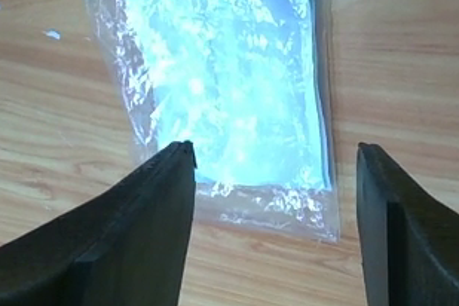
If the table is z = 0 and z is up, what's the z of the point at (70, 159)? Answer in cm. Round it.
0

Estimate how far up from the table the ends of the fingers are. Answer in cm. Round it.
7

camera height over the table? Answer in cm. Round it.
18

